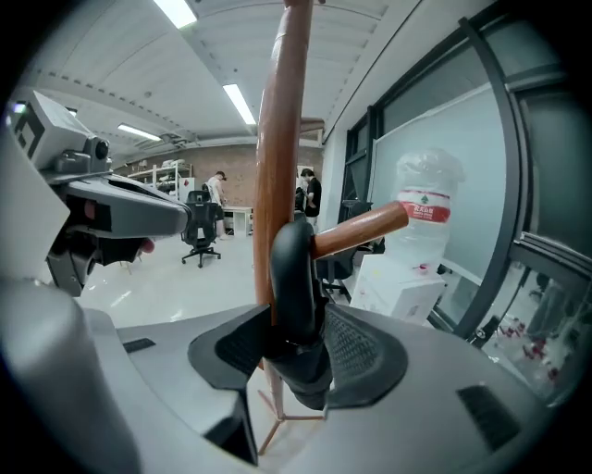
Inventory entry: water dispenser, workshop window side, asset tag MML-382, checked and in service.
- Camera-to-spot at pixel <183, 168> range? Answer in cm. Digits only.
= 309.4
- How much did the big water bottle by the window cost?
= The photo can't tell me that.
- What's the camera's distance to the wooden coat stand at <280, 140>? Answer in cm. Digits only.
= 10.5
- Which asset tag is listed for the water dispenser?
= MML-382
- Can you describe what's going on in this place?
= A gripper is reaching around a black object beside a brown wooden pole in a bright indoor room. Behind it are office chairs, shelves and a couple of people standing near a brick wall. A large water bottle sits on a white unit next to dark-framed windows on the right.
- What's the z-distance of the spot at pixel <215, 272> from the camera? Answer in cm. Digits only.
= 196.0
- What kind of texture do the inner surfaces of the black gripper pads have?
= A raised, grid-like texture
- Estimate the distance between the camera and the spot at pixel <426, 219>. Answer in cm. Digits only.
= 38.3
